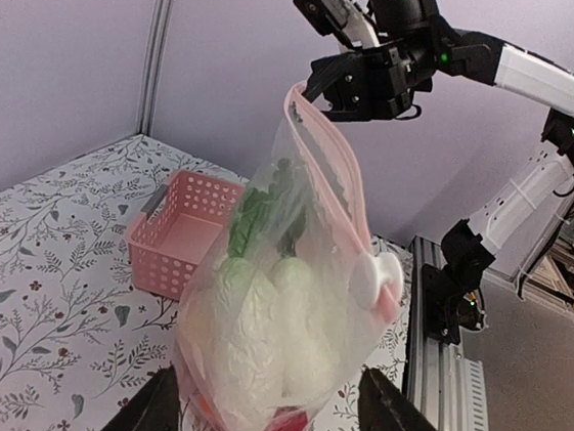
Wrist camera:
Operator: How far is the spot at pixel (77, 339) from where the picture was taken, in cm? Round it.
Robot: 33 centimeters.
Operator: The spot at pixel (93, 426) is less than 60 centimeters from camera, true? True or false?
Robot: True.
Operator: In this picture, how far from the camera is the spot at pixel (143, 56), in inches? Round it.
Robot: 29 inches.
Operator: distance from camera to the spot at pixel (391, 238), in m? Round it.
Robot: 0.79 meters.
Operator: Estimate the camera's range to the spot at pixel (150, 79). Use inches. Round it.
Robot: 31 inches.
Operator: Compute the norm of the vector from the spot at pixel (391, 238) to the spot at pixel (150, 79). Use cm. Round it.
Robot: 70 centimeters.
